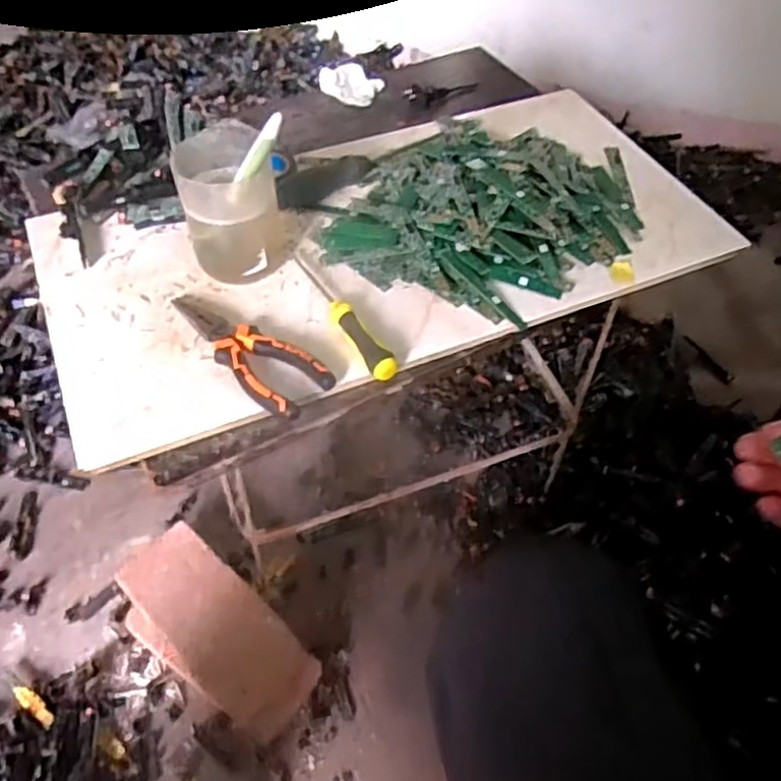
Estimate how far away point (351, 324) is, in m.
0.557
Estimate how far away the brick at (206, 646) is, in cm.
81.0
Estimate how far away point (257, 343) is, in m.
0.529
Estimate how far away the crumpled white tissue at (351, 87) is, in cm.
79.9
